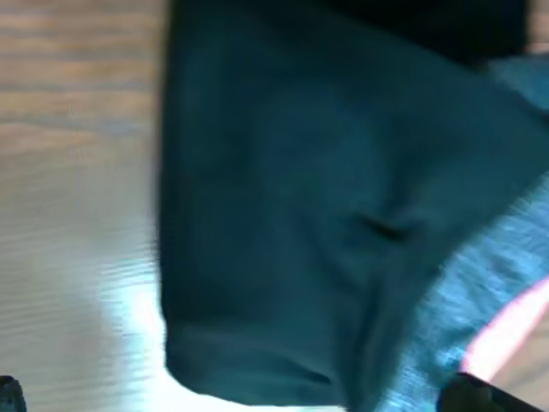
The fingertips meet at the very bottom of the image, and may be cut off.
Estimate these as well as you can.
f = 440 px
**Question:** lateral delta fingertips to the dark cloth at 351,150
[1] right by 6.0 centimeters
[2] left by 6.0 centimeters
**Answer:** [1]

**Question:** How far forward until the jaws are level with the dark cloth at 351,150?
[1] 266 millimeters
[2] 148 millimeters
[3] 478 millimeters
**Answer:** [2]

